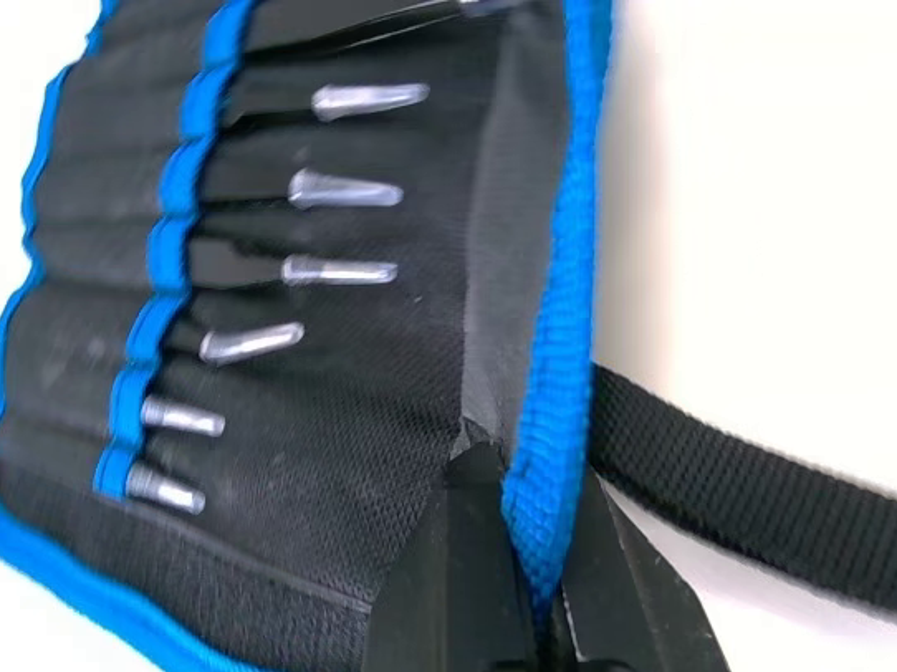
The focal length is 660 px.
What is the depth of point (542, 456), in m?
0.076
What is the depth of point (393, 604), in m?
0.063
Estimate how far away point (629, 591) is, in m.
0.062
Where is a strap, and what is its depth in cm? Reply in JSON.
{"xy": [876, 550], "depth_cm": 7.8}
